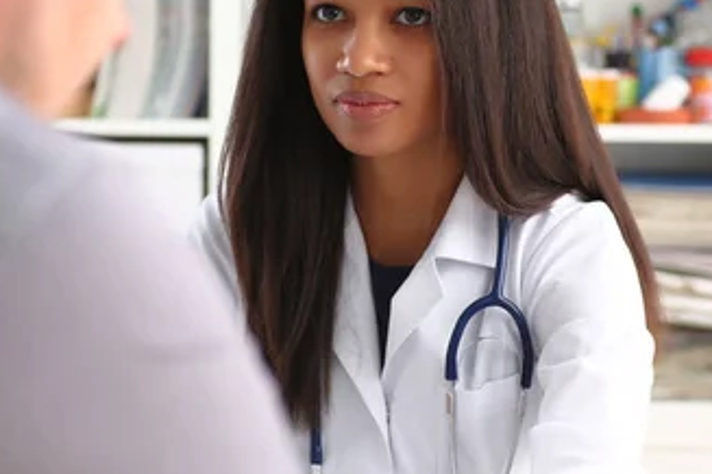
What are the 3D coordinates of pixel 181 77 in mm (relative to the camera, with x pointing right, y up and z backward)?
(-295, 271, -2773)

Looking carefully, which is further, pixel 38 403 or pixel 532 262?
pixel 532 262

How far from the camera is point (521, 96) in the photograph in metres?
1.65

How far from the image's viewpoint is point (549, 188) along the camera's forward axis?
66.6 inches

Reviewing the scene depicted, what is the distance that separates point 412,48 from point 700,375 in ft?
4.45

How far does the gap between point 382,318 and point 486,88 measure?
0.89ft

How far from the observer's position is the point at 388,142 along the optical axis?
165 centimetres

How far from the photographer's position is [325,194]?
178cm

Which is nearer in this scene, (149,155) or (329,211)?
(329,211)

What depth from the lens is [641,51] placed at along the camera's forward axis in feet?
9.32

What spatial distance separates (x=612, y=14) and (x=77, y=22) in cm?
253

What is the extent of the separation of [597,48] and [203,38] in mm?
705

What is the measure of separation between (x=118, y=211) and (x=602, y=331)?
42.2 inches

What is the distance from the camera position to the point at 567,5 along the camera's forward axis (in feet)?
9.49

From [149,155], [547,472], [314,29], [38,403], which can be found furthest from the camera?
[149,155]

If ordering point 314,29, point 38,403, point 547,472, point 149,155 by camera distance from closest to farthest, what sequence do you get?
point 38,403 < point 547,472 < point 314,29 < point 149,155

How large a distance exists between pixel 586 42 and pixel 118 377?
2494 mm

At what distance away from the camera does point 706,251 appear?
9.27ft

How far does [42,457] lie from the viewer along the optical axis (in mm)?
502

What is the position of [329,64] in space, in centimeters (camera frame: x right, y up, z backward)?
(-3, 18, -166)

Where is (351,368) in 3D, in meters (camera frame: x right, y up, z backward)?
(0.00, -0.13, -1.67)

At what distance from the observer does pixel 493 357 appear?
1.64m
